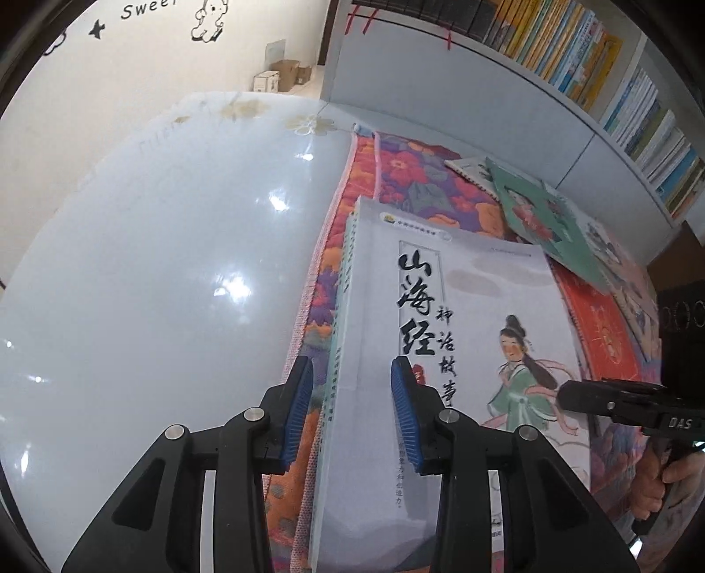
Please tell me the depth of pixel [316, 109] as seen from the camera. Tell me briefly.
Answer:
The photo places pixel [316, 109] at a depth of 13.6 inches.
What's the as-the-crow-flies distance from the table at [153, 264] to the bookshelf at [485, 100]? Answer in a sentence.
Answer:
The direct distance between the table at [153, 264] and the bookshelf at [485, 100] works out to 19.5 inches.
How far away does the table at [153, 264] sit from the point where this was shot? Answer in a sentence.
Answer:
From where the picture was taken, the table at [153, 264] is about 6.3 inches away.
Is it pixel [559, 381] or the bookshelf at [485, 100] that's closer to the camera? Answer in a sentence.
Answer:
Measured from the camera, the closer of pixel [559, 381] and the bookshelf at [485, 100] is pixel [559, 381].
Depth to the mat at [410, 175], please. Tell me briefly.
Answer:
The mat at [410, 175] sits 10.0 inches from the camera.
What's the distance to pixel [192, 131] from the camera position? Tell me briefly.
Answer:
The distance from the camera to pixel [192, 131] is 10.6 inches.
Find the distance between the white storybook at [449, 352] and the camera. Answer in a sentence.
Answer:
The z-distance from the camera to the white storybook at [449, 352] is 5.4 inches.
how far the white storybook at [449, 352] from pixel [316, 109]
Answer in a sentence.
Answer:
The segment joining the white storybook at [449, 352] and pixel [316, 109] has a length of 15.3 inches.
